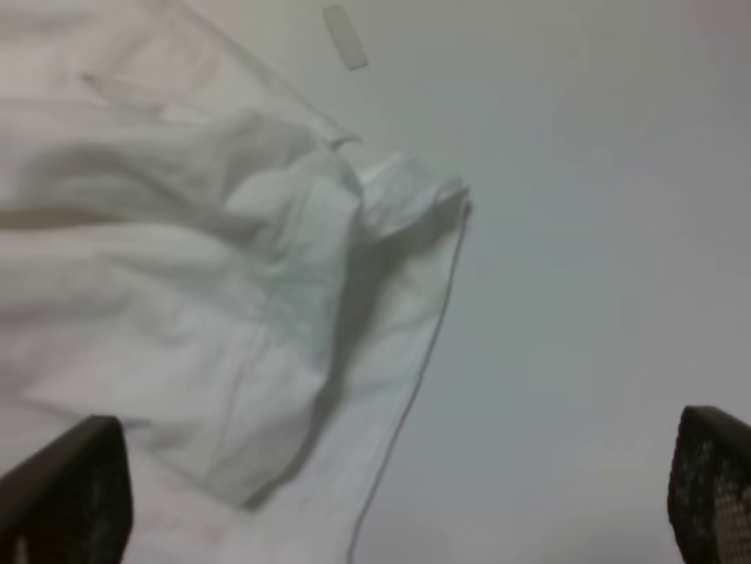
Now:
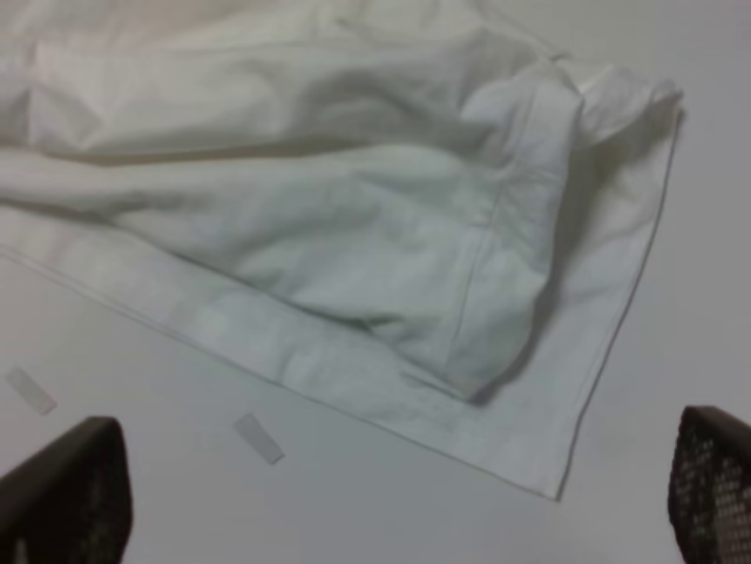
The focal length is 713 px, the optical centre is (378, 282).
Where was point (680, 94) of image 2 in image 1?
[466, 190]
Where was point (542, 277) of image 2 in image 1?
[321, 377]
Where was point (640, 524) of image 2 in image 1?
out of view
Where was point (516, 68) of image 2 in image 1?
[292, 158]
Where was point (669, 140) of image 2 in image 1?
[456, 233]
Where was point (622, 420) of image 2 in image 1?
[401, 521]
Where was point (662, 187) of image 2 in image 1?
[448, 279]
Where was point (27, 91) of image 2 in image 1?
out of view
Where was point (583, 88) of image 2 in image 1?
[366, 179]
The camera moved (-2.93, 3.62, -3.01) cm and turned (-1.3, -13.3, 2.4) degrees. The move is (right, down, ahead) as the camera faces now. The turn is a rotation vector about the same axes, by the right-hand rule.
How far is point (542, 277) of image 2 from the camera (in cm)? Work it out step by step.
Same point in image 1: (321, 377)
Lens distortion: small
With the camera's turn undone = (321, 377) rotated by (1.3, 13.3, -2.4) degrees = (491, 360)
Shift in y = 360 − 277 = 83 px
Pixels from centre = 360 − 282 = 78 px
Depth = (focal length × move down − pixels from centre × move ahead) / shift = (713 × 3.62 − 78 × (-3.01)) / 83 = (2581.06 − (-234.78)) / 83 = 2815.84 / 83 = 33.9 cm
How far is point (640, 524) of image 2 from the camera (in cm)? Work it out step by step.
Same point in image 1: out of view, so can't triangulate
Depth by eye ≈ 37.9 cm
